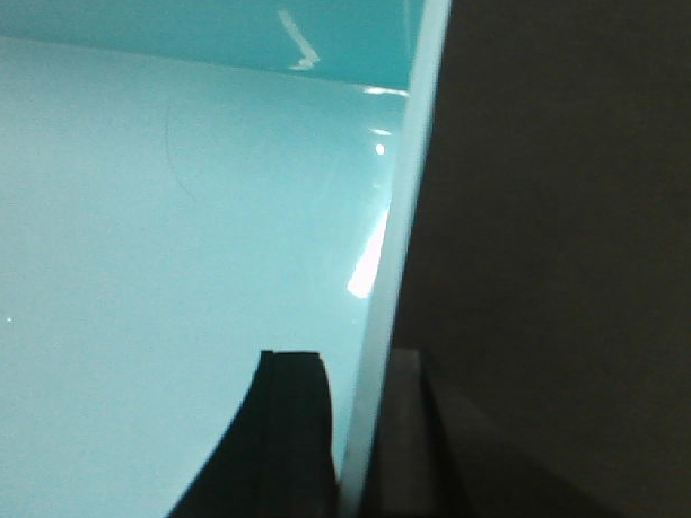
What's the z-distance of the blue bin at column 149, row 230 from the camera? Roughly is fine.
205 millimetres
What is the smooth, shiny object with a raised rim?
It looks like a plastic bin or tray.
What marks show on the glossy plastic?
Bright white glare spots
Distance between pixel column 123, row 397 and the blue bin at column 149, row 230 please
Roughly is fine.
60 millimetres
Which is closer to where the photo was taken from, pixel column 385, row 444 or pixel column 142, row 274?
Pixel column 385, row 444
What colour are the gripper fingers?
The gripper fingers are black.
